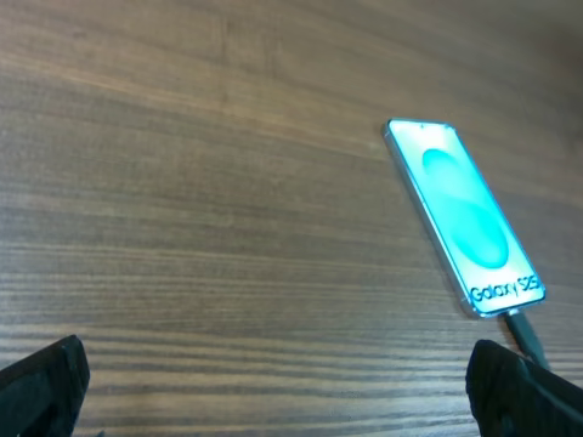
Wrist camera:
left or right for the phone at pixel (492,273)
Right

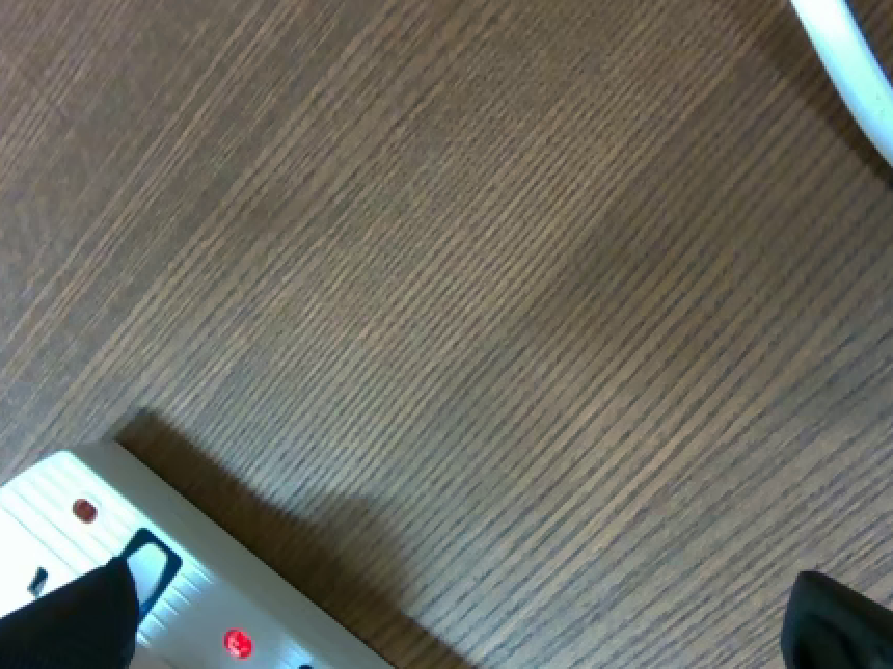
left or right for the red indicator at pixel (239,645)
Left

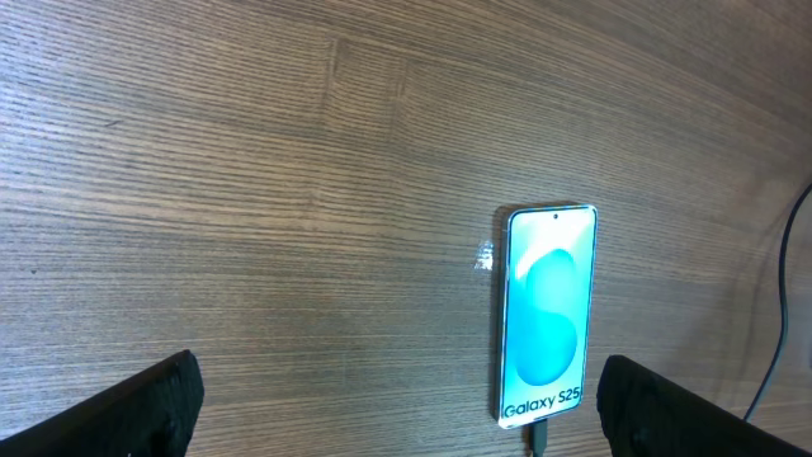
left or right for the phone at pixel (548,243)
Right

